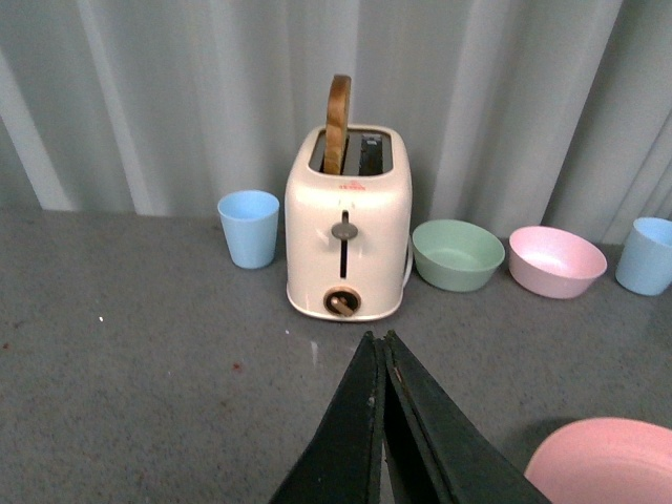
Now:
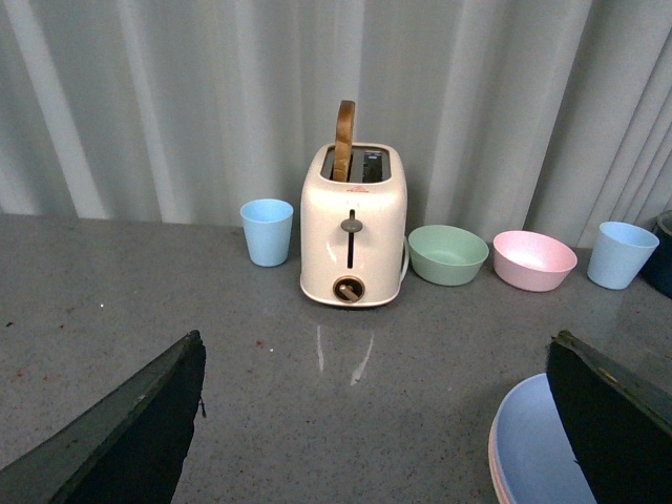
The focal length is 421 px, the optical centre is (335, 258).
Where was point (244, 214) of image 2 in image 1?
[222, 211]
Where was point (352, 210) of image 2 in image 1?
[345, 212]
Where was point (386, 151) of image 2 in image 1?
[388, 135]
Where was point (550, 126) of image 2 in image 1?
[580, 106]
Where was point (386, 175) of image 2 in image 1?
[387, 166]
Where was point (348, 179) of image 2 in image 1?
[341, 169]
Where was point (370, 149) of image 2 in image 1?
[368, 133]
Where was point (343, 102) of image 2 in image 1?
[336, 77]
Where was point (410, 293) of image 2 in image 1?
[413, 301]
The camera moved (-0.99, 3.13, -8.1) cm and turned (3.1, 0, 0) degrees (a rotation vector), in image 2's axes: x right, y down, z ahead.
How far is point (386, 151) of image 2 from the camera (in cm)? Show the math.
In image 1: (388, 135)
Lens distortion: small
With the camera's turn undone = (388, 135) rotated by (-3.1, 0, 0) degrees = (387, 159)
Disparity in y = 159 − 151 = 8 px, too small to triangulate
Estimated depth ≈ 63.4 cm
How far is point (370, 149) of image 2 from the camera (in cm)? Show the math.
In image 1: (368, 133)
Lens distortion: small
With the camera's turn undone = (368, 133) rotated by (-3.1, 0, 0) degrees = (368, 157)
Disparity in y = 157 − 149 = 8 px, too small to triangulate
Estimated depth ≈ 64.6 cm
